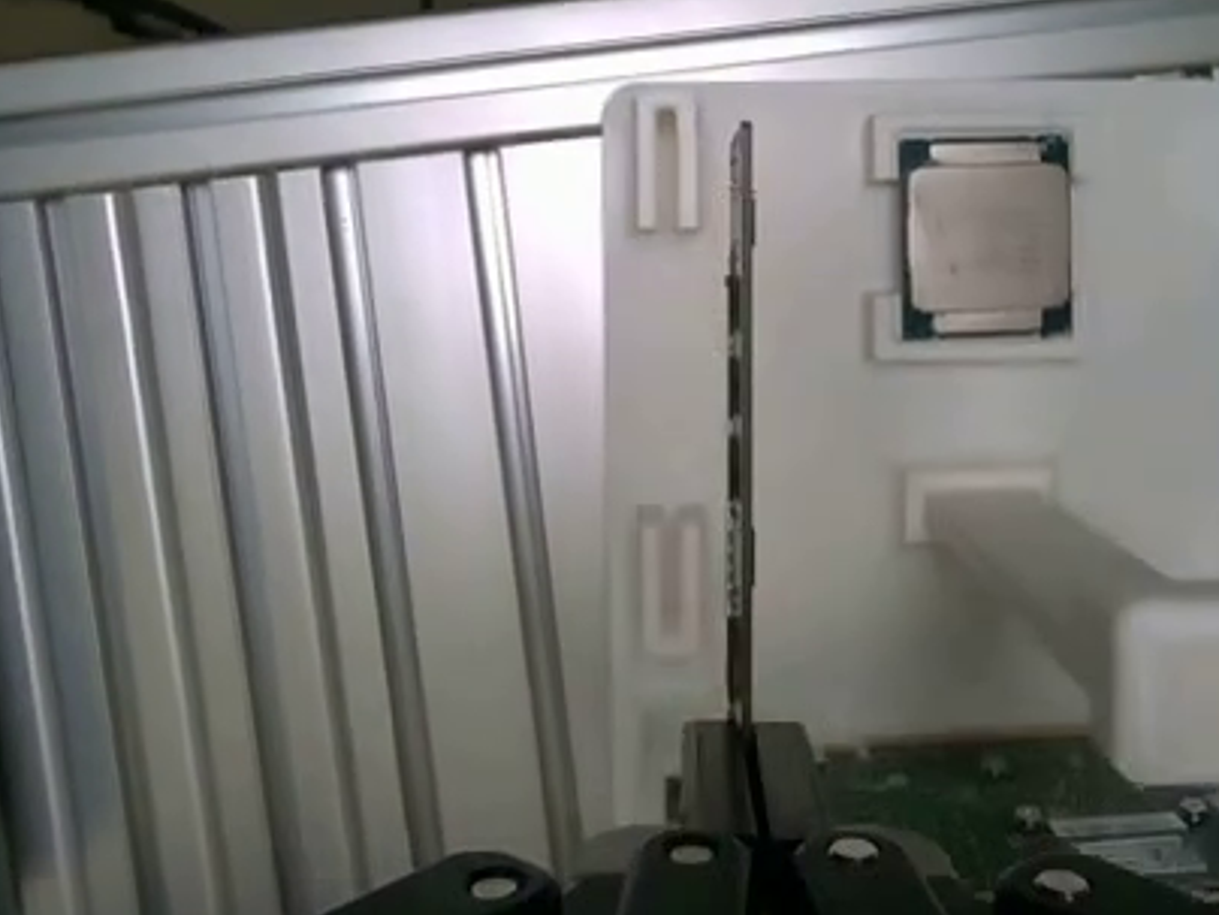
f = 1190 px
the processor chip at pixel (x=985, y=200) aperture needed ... 4.3 cm
